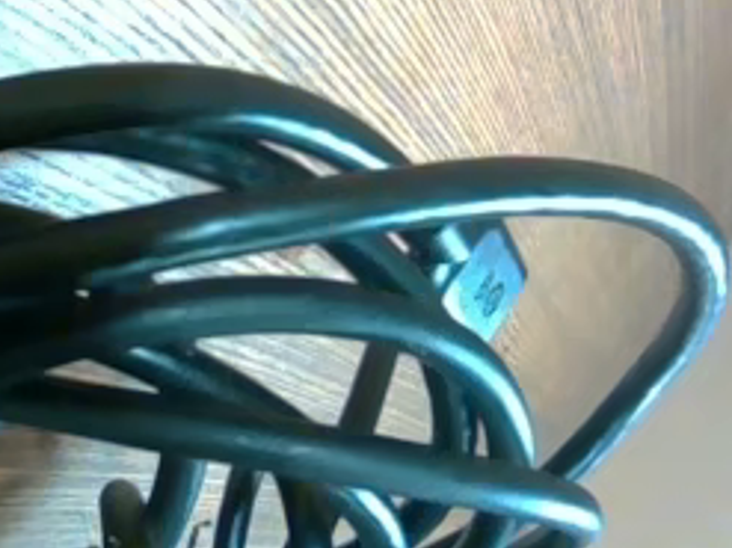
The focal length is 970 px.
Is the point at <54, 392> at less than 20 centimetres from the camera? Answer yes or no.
Yes.
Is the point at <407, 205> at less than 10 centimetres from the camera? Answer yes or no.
Yes.
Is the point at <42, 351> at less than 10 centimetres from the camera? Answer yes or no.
Yes.
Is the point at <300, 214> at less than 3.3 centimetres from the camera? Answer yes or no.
No.
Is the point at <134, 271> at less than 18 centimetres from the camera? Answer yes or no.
Yes.
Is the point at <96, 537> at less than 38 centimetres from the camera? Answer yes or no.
Yes.
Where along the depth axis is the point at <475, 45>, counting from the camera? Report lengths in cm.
25.6
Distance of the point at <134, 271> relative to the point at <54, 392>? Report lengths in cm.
1.7
